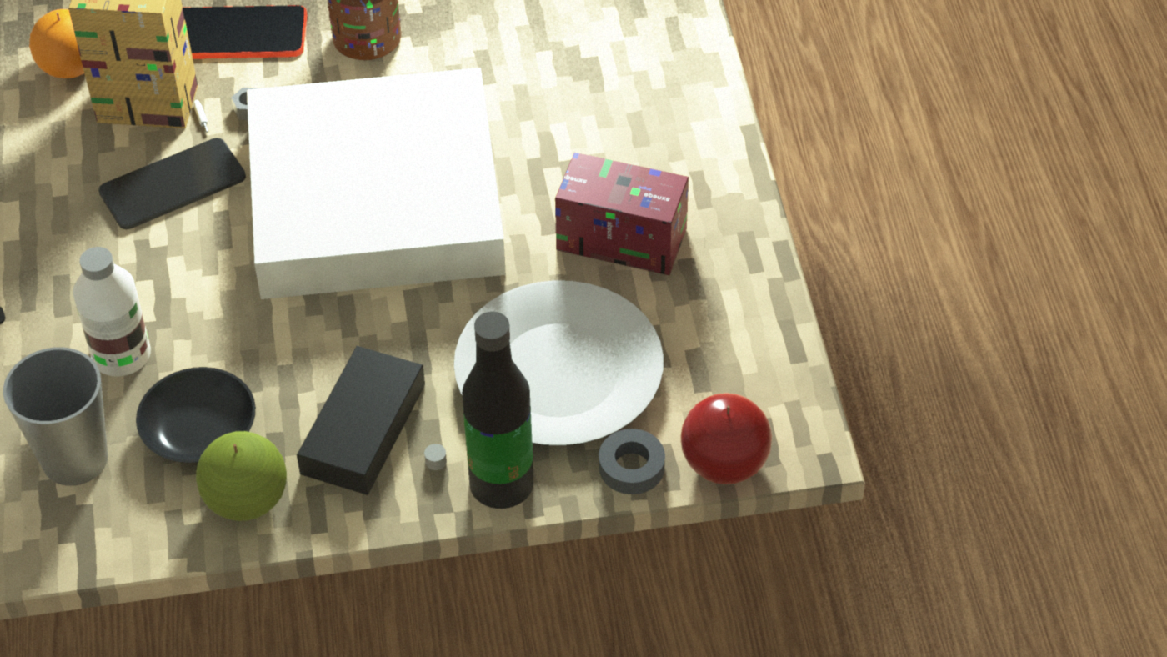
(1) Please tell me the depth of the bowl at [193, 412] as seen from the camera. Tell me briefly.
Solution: The camera depth at the bowl at [193, 412] is 2.1 m.
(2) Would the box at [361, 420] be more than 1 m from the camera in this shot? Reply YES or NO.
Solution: YES
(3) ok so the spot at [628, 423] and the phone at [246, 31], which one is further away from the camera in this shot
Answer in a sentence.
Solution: Of the two, the spot at [628, 423] and the phone at [246, 31], the farther is the phone at [246, 31].
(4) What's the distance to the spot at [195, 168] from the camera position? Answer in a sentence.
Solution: Along the camera's viewing axis, the spot at [195, 168] is 2.3 m out.
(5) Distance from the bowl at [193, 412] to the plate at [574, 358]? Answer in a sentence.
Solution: A straight line from the plate at [574, 358] to the bowl at [193, 412] would be 0.4 m long.
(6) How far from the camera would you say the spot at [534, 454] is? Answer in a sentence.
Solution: The camera sees the spot at [534, 454] at a depth of 2.1 m.
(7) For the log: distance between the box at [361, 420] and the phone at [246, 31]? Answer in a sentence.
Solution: In the real scene, the box at [361, 420] and the phone at [246, 31] are separated by 0.6 m, point to point.
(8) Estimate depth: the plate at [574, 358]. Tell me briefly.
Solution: The plate at [574, 358] is at a depth of 2.2 m.
